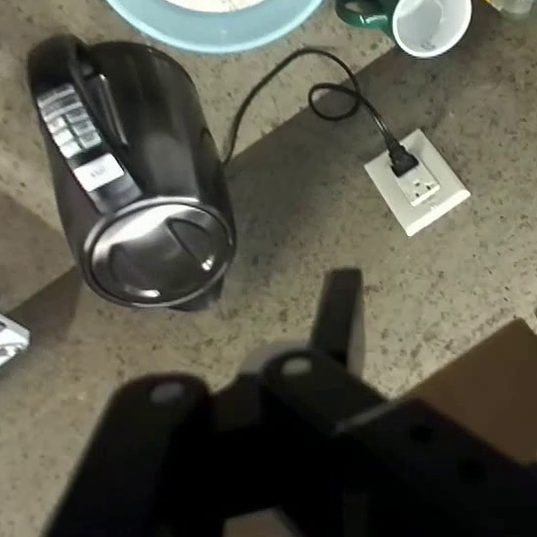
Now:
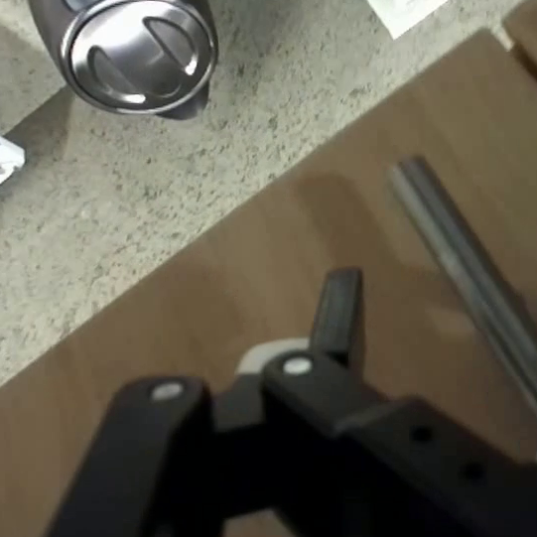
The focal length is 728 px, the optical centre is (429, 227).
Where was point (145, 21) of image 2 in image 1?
[167, 221]
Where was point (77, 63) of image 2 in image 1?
[97, 259]
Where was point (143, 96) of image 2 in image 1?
[157, 291]
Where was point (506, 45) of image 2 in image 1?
[536, 331]
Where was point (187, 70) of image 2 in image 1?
[203, 266]
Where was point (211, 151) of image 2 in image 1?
[219, 341]
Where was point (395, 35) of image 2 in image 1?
[410, 233]
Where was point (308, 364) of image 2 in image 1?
on the gripper
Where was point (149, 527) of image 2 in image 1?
on the gripper
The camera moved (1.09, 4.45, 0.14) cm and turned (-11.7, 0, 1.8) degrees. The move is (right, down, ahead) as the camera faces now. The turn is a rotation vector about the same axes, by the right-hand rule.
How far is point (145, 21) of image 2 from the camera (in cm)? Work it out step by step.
In image 1: (167, 221)
Lens distortion: small
Corrected for the turn = (167, 221) rotated by (11.7, 0, -1.8) degrees = (159, 79)
Shift in y = 79 - 21 = 58 px
Pixels from centre = 79 - 227 = -148 px
Depth = (focal length * move down - pixels from centre * move ahead) / shift = (728 * 4.45 - (-148) * 0.14) / 58 = (3239.6 - (-20.72)) / 58 = 3260.32 / 58 = 56.2 cm
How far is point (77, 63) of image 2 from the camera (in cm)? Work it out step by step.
In image 1: (97, 259)
Lens distortion: small
Corrected for the turn = (97, 259) rotated by (11.7, 0, -1.8) degrees = (92, 120)
Shift in y = 120 - 63 = 57 px
Pixels from centre = 120 - 227 = -107 px
Depth = (focal length * move down - pixels from centre * move ahead) / shift = (728 * 4.45 - (-107) * 0.14) / 57 = (3239.6 - (-14.98)) / 57 = 3254.58 / 57 = 57.1 cm
